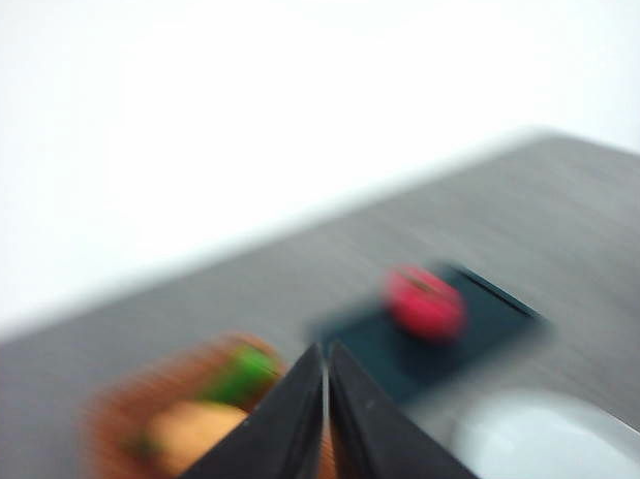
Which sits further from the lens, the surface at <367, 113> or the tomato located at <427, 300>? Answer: The surface at <367, 113>.
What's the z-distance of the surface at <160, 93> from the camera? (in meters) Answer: 0.653 meters.
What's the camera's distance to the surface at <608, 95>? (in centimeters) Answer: 104.2 centimeters.
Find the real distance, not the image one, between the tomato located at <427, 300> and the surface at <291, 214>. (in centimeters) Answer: 35.2 centimeters.
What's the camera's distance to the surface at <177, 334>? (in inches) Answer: 24.1 inches.
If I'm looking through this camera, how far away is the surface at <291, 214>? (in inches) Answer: 33.3 inches.
